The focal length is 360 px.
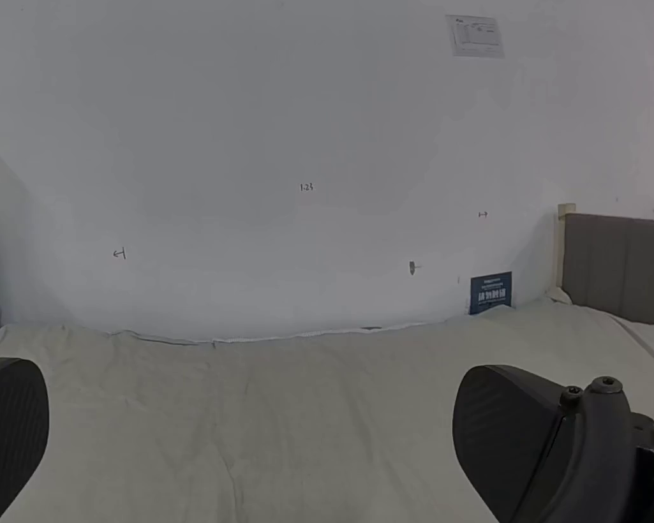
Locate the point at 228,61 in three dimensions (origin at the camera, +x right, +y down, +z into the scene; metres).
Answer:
(-0.306, -0.646, 1.019)

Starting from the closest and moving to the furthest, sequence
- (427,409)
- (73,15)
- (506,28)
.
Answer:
(427,409)
(73,15)
(506,28)

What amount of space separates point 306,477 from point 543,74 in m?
1.500

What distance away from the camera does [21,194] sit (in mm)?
1016

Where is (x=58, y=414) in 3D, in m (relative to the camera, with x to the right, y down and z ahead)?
(-0.521, 0.351, 0.577)

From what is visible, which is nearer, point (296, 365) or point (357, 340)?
point (296, 365)

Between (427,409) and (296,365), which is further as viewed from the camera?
(296,365)

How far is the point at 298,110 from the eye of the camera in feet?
3.542

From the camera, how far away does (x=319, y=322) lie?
3.975ft

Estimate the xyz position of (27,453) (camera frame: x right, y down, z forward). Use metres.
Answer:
(-0.071, 0.056, 0.065)

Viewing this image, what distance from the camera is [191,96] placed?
40.48 inches

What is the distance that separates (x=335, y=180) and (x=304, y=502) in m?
0.906

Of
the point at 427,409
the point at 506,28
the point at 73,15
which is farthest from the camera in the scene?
the point at 506,28

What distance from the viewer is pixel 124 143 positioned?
3.382 ft

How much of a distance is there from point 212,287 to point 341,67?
84.0cm

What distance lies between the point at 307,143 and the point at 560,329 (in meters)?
0.974

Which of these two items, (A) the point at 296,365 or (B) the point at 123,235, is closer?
(A) the point at 296,365

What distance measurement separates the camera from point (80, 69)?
0.951 meters

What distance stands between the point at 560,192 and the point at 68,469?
5.432 ft

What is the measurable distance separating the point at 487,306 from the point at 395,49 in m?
0.958

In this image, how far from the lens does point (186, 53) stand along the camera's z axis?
3.264 feet

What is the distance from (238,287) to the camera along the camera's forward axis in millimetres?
1161

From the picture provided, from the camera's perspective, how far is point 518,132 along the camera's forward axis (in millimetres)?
1184
